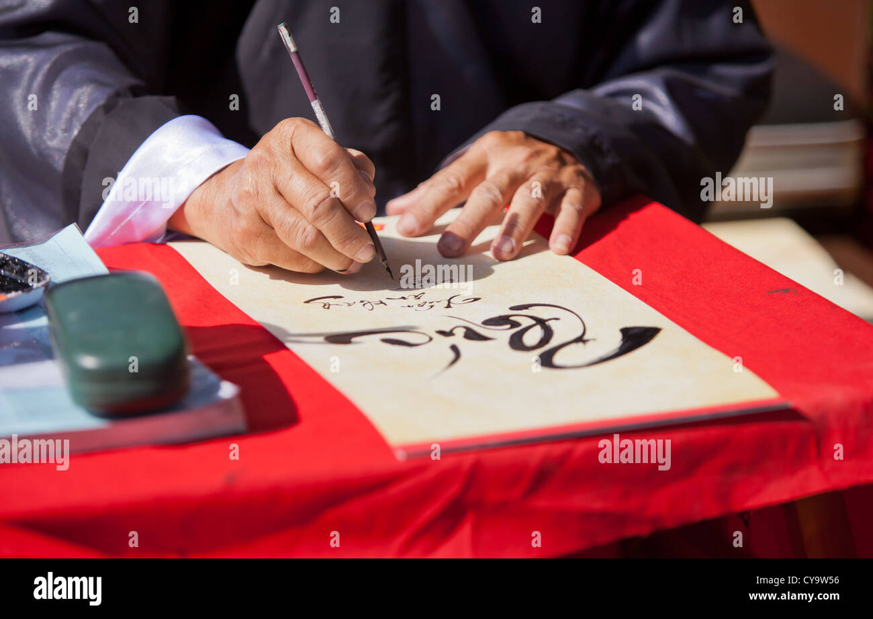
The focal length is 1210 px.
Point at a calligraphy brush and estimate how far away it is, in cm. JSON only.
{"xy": [324, 121], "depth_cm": 72.3}
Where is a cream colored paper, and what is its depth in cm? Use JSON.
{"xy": [481, 365], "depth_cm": 56.9}
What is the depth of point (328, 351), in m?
0.584
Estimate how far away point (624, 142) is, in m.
0.818
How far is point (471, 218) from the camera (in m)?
0.729
